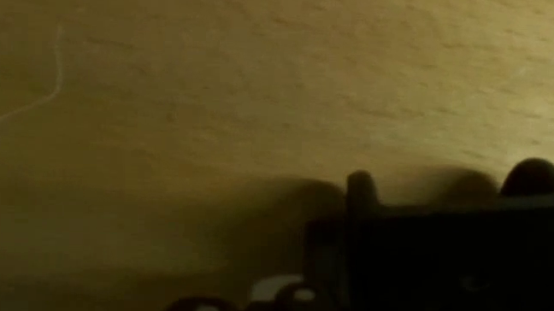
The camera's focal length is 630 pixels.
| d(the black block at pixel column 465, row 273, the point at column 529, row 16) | 0.063 m |
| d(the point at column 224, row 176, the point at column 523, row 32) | 0.081 m |
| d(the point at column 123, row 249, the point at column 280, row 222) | 0.043 m |
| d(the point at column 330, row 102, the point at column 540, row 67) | 0.052 m |
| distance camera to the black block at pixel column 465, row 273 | 0.125 m |
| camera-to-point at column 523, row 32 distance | 0.146 m |
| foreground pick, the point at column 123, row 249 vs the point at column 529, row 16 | the point at column 529, row 16 |
